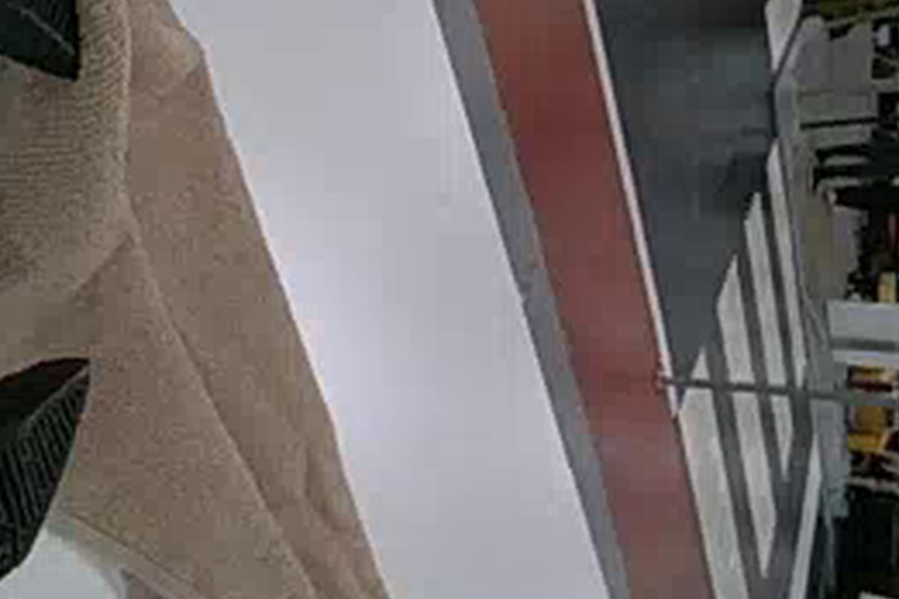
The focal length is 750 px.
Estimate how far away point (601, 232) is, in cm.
290.8
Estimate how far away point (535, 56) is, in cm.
249.8
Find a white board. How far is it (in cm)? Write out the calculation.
Location: (869, 321)
Edge pixels: (888, 368), (892, 303)
Apparent size = sqrt((892 - 888)^2 + (368 - 303)^2) = 65 px
Physical size: about 57.2 cm
Distance = focal length * physical size / apparent size = 750 * 57.2 / 65 = 660.0 cm
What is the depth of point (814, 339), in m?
6.787
